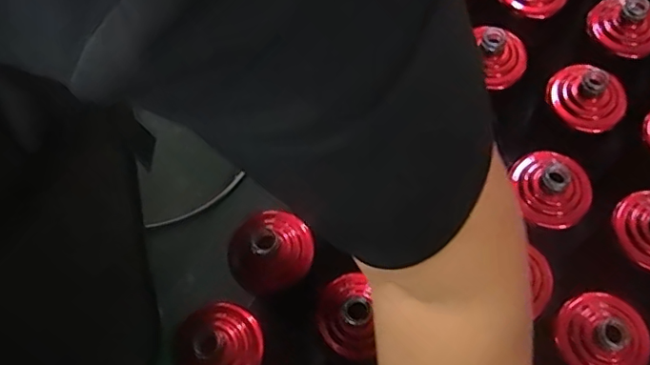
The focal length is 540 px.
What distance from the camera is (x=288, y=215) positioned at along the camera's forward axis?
53.0 centimetres

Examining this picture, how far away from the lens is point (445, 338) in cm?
24.0

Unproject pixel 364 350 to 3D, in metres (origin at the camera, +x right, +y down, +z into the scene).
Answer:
(0.034, 0.146, 0.464)

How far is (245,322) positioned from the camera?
48.9 cm

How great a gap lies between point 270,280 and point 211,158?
1.356 ft

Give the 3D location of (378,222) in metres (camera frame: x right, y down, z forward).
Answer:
(0.018, 0.014, 0.184)

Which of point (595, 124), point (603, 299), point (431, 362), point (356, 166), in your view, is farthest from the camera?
point (595, 124)

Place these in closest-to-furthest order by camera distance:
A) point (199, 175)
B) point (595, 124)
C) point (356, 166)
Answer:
point (356, 166)
point (595, 124)
point (199, 175)

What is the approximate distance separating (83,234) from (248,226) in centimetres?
13.9

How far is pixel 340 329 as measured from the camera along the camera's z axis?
47.3 cm

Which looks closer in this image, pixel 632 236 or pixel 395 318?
pixel 395 318

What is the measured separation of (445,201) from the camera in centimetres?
18.9

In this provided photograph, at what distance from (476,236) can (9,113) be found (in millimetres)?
288

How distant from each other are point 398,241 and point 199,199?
720mm

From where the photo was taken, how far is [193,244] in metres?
0.939

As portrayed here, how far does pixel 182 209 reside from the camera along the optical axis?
87.1cm

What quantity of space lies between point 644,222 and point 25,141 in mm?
513

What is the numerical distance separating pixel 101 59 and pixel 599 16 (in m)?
0.622

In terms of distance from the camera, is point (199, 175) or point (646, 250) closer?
point (646, 250)

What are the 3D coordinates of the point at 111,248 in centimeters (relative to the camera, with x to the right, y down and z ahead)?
(-19.1, 6.0, 49.7)

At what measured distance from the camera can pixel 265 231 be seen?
50.4 centimetres

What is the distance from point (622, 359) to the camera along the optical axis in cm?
44.8

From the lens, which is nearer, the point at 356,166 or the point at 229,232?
the point at 356,166
